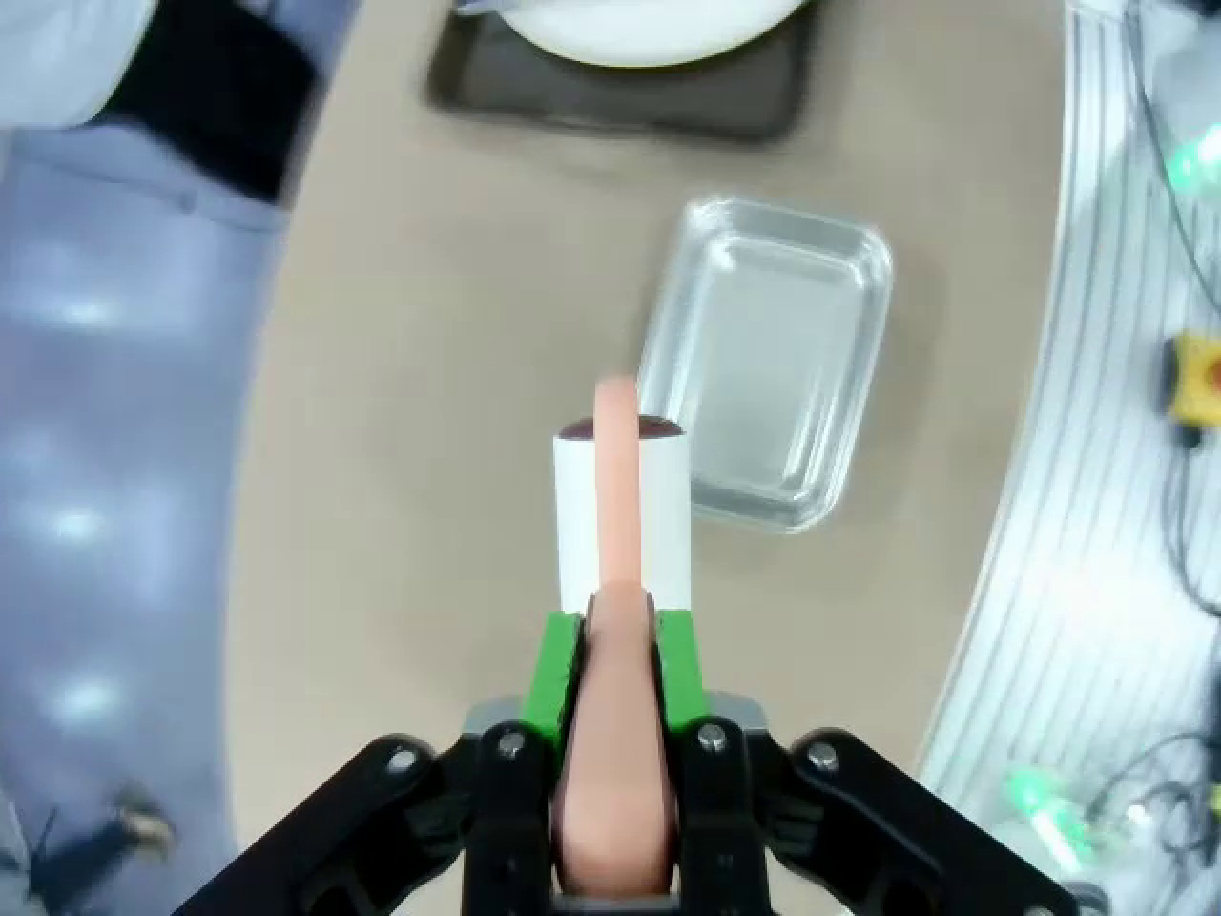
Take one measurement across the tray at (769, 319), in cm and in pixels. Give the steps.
Real size ~ 18.8 cm
Opposite edges: (723, 515), (793, 212)
Apparent size = sqrt((793 - 723)**2 + (515 - 212)**2) = 311 px
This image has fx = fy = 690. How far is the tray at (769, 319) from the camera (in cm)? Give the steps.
Depth = focal length * real size / apparent size = 690 * 18.8 / 311 = 41.7 cm
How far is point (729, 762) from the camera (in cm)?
10.0
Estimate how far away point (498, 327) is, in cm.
48.7
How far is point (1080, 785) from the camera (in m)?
0.526
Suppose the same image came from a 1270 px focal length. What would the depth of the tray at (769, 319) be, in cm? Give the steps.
Depth = focal length * real size / apparent size = 1270 * 18.8 / 311 = 76.8 cm
